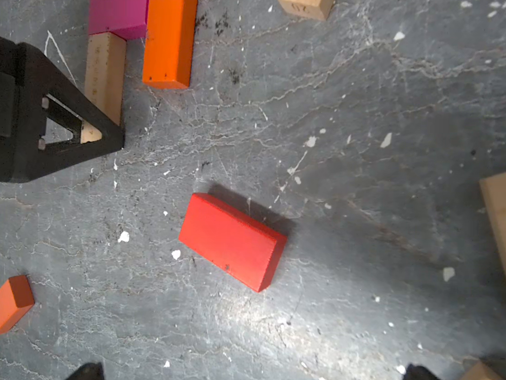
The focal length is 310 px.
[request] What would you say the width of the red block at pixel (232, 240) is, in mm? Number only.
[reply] 32
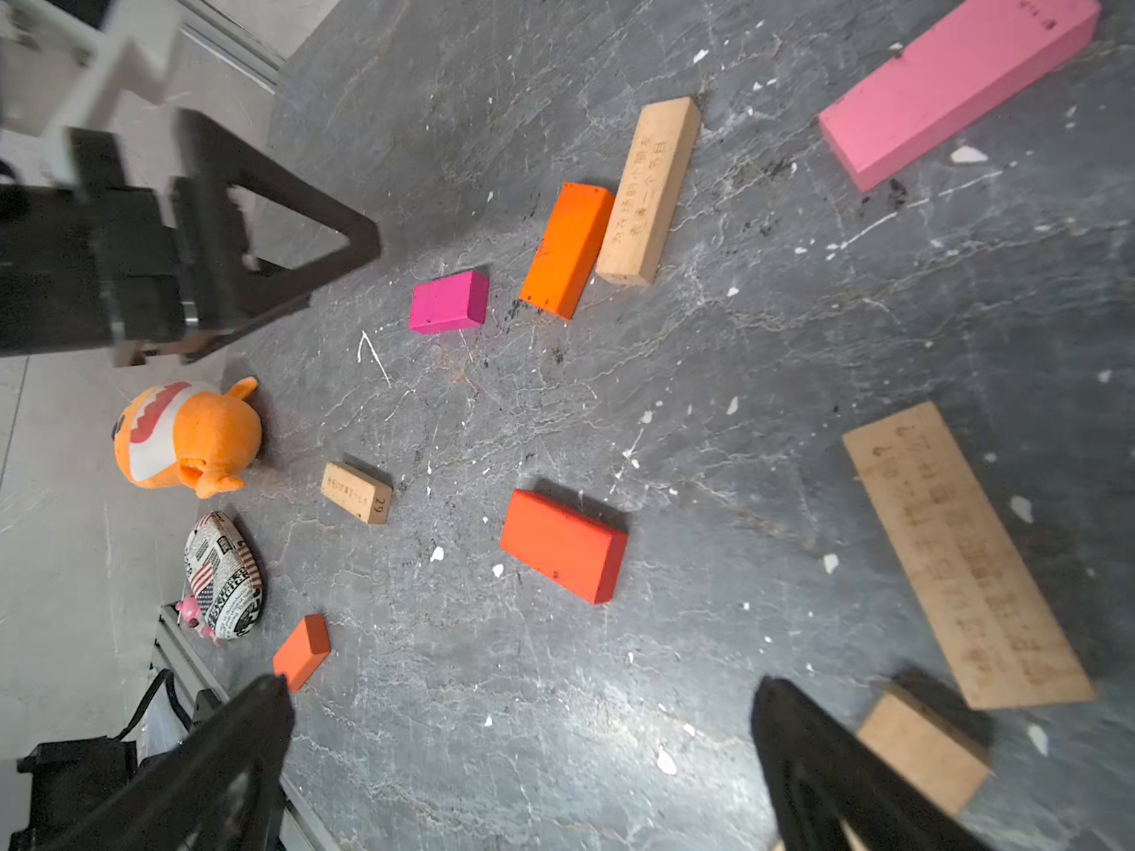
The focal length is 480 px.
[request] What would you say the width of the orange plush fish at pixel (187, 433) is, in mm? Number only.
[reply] 109
